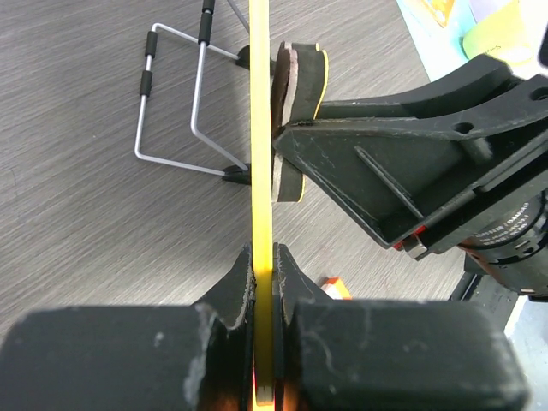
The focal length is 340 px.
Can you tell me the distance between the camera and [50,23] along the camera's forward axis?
12.49 inches

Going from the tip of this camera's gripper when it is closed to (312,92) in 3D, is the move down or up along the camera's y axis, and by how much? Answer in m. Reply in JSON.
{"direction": "up", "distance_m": 0.066}

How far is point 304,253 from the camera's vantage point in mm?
425

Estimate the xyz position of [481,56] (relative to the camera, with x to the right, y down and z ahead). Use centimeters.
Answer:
(11.2, -8.2, 18.1)

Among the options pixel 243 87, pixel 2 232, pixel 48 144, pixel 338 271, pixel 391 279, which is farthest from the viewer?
pixel 391 279

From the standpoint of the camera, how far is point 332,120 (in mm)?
164

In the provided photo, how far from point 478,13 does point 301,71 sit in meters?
0.839

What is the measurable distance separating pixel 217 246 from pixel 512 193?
0.919 ft

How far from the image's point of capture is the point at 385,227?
17.4 cm

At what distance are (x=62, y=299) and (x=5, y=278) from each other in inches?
1.78

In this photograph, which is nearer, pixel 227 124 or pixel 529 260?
pixel 529 260

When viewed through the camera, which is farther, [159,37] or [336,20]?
[336,20]

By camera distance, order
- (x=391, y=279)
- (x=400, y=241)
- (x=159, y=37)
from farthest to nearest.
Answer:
(x=391, y=279)
(x=159, y=37)
(x=400, y=241)

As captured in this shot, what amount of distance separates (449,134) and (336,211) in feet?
1.047

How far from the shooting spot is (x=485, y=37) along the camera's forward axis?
2.128 ft

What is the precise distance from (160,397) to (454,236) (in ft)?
0.564

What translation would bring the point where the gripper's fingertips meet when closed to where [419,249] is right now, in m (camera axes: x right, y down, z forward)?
(0.078, 0.004, 0.024)

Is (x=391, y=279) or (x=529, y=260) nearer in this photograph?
(x=529, y=260)

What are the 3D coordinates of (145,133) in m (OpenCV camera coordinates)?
(-0.134, -0.077, 0.347)

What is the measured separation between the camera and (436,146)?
0.499 feet

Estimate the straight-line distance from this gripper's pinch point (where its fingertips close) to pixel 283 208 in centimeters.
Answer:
27.1

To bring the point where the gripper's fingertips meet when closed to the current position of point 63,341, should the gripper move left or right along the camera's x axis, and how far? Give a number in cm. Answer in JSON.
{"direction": "left", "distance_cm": 1.7}

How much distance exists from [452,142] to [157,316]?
153 mm

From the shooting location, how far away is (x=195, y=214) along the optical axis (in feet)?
1.187

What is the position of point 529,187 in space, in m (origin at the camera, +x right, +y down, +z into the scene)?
(0.116, -0.009, 0.152)

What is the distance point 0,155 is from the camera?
28.4 cm

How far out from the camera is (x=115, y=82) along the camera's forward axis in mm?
339
